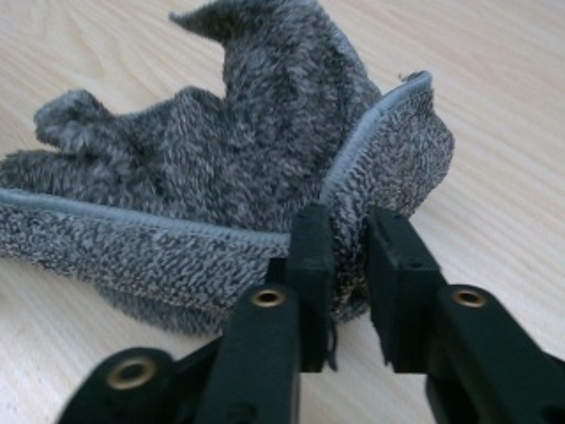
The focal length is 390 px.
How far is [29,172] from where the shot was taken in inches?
7.04

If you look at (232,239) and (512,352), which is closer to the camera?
(512,352)

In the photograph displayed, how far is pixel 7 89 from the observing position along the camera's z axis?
23.0cm

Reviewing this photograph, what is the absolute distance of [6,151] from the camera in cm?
20.7

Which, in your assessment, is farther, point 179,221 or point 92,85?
point 92,85

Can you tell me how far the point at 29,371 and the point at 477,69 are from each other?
0.974 ft

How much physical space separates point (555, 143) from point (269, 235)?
0.693 feet

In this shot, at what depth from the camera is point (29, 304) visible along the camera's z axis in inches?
6.50

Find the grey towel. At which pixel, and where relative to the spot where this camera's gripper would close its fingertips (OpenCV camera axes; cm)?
[232,177], offset (-3.9, -2.1, 5.7)

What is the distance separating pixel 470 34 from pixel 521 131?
9.8 centimetres

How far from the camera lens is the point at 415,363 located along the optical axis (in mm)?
77

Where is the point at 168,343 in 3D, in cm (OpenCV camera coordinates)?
(-4.3, 5.0, 15.1)

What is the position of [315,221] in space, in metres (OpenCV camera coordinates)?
(0.008, 0.002, 0.092)

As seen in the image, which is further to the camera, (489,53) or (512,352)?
(489,53)

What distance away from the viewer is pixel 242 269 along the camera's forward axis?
0.342 ft

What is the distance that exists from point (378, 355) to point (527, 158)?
0.15 meters

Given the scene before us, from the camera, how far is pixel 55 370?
0.15m

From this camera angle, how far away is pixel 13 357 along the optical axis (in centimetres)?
15.4
